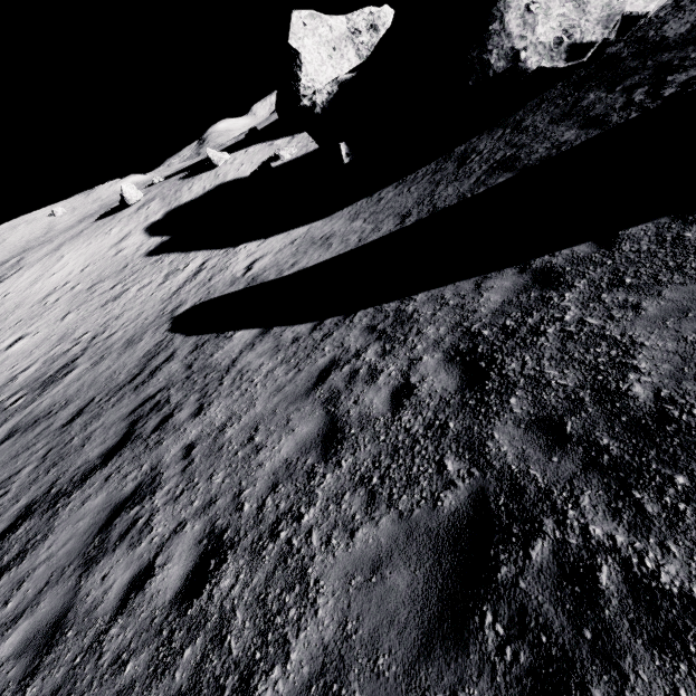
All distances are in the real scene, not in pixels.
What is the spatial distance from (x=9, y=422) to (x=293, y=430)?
1299 centimetres

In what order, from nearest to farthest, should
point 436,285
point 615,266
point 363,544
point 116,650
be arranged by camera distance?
point 363,544
point 116,650
point 615,266
point 436,285

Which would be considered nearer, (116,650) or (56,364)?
(116,650)

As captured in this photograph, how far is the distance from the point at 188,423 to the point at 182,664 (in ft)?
15.3

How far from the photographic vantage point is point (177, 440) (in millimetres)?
7039

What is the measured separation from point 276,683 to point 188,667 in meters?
1.03

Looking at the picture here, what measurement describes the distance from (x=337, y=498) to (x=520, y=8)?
1680 centimetres

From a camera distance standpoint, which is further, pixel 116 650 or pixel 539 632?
pixel 116 650

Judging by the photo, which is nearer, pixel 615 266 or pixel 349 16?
pixel 615 266

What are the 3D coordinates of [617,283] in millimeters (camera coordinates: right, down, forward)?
(3539, -852, 4701)

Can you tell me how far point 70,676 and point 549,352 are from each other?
20.9 feet

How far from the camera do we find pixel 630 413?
3198 mm

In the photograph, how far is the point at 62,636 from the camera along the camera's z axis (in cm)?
429

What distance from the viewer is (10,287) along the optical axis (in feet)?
94.1

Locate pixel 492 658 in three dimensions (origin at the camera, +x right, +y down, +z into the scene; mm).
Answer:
(933, 2011, 2325)

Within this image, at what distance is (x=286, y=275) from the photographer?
13570 millimetres

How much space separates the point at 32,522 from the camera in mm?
6874

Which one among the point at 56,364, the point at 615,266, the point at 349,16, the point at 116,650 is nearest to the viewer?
the point at 116,650

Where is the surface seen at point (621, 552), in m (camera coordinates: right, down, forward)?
(1.87, 1.39, 2.45)

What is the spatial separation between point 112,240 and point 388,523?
3381 centimetres

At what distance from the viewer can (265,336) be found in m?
9.64

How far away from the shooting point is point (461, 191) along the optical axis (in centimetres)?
1120

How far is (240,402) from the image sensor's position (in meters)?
7.19
